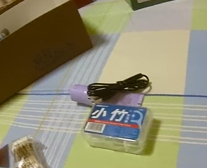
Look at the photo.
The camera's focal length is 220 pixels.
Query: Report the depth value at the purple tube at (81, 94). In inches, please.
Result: 13.5 in
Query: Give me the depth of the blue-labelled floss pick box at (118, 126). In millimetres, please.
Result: 268 mm
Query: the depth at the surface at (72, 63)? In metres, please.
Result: 0.446 m
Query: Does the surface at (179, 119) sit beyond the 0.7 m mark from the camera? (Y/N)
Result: N
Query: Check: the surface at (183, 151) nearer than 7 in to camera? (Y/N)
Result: N
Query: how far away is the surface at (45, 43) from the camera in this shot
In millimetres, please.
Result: 414 mm
